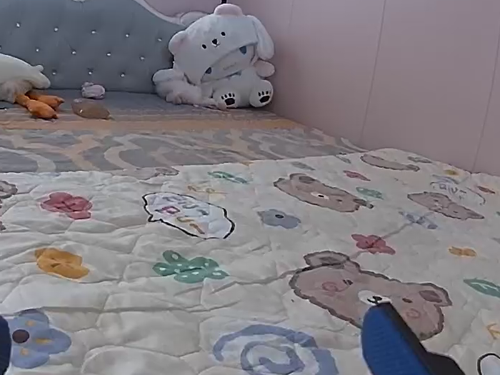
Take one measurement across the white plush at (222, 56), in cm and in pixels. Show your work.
Physical span ≈ 56.4 cm
Edges: (171, 53), (272, 59)
Span in pixels = √((272 − 171)² + (59 − 53)²) = 101 px
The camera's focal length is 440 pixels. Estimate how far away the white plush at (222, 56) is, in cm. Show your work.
Depth = focal length × physical span / span in pixels = 440 × 56.4 / 101 = 245.7 cm
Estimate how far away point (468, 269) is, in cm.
65.3
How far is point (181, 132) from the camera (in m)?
1.599
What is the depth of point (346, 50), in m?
2.034
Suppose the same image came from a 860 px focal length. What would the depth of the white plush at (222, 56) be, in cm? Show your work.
Depth = focal length × physical span / span in pixels = 860 × 56.4 / 101 = 480.2 cm
